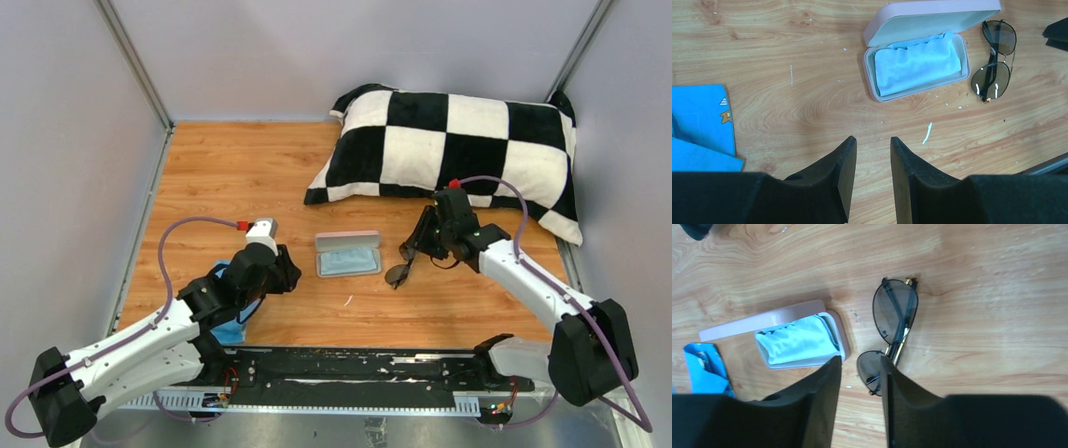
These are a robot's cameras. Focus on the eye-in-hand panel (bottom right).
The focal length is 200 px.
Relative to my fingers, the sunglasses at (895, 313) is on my right.
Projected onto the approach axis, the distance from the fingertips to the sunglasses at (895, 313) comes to 3.0 inches.
